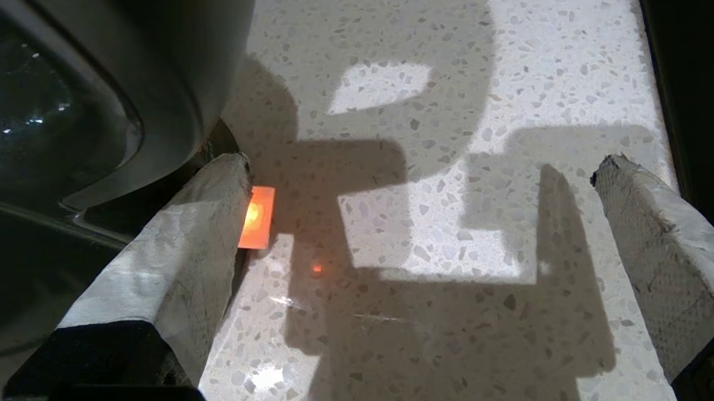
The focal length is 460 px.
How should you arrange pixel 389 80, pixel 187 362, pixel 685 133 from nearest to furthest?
pixel 187 362
pixel 685 133
pixel 389 80

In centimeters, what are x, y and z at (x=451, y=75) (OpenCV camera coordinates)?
(3.7, -4.9, 17.7)

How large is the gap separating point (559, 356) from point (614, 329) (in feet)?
0.062

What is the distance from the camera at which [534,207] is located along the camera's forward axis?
15.4 cm

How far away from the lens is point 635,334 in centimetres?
13.5

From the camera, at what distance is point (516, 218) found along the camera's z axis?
0.504 feet

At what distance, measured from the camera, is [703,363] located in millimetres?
74

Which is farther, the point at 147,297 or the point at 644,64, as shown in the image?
the point at 644,64

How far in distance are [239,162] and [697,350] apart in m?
0.105

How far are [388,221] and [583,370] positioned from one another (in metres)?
0.078

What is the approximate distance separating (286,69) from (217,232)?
111 mm

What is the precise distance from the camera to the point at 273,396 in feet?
0.492

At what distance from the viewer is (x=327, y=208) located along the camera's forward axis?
0.168 meters

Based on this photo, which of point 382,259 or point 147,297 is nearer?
point 147,297

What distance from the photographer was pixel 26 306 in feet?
0.528

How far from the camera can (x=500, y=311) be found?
145mm

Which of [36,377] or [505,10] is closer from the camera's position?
[36,377]

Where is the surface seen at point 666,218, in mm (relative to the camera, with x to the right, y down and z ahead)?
(63, 4, 89)

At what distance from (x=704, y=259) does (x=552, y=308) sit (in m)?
0.068

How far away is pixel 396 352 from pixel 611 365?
0.215 ft

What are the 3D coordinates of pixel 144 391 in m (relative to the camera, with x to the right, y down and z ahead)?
(-0.029, 0.027, 0.066)

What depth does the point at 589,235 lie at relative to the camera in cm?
14.7

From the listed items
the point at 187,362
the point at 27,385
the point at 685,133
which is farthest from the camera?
the point at 685,133
